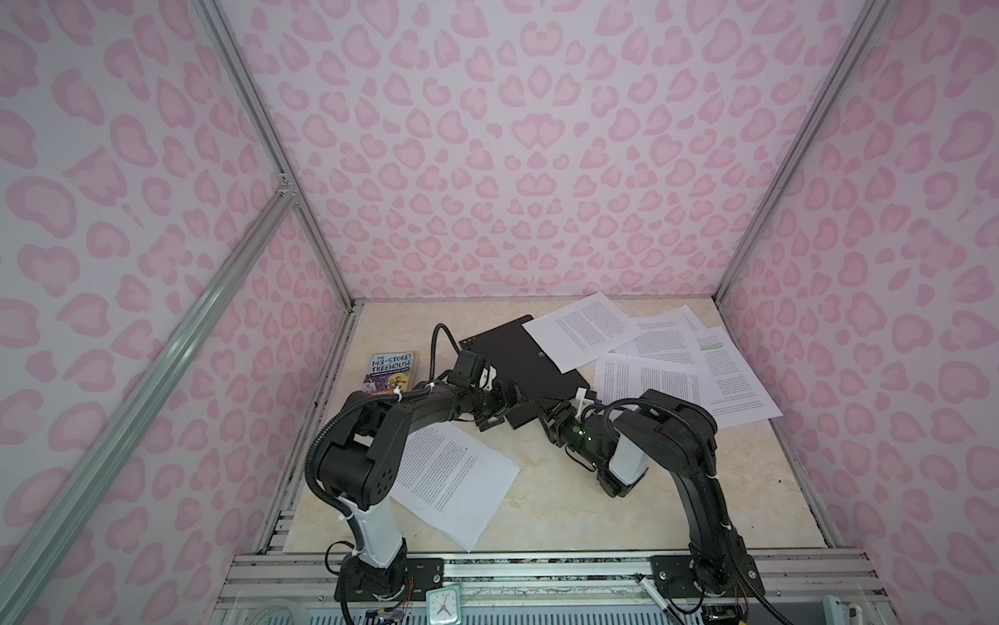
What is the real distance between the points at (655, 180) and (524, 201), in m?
0.332
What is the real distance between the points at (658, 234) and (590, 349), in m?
0.377
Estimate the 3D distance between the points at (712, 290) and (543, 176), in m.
0.688
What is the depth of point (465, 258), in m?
1.155
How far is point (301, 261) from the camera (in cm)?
102.8
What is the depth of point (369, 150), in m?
0.913
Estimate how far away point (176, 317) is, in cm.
66.3
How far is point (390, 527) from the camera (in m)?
0.622
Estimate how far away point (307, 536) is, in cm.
80.2
